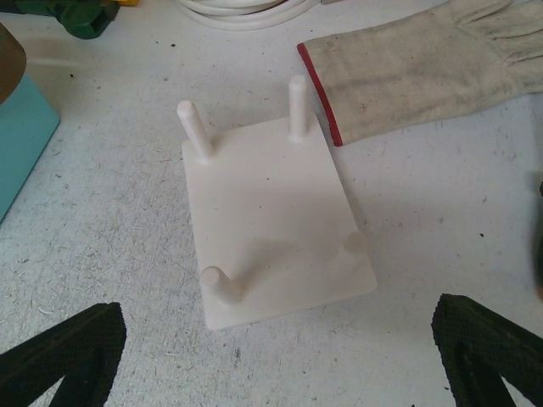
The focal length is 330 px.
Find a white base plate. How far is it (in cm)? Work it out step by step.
Location: (270, 209)
Opposite edges: (195, 238), (346, 200)
Span in pixels = sqrt((346 - 195)**2 + (238 - 200)**2) = 156 px
Actual span ~ 11.8 cm
Distance = focal length * actual span / span in pixels = 330 * 11.8 / 156 = 25.0 cm
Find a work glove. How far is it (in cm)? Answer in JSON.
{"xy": [461, 57], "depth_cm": 29.6}
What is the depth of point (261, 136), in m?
0.282
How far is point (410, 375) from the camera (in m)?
0.212
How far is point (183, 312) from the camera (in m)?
0.238
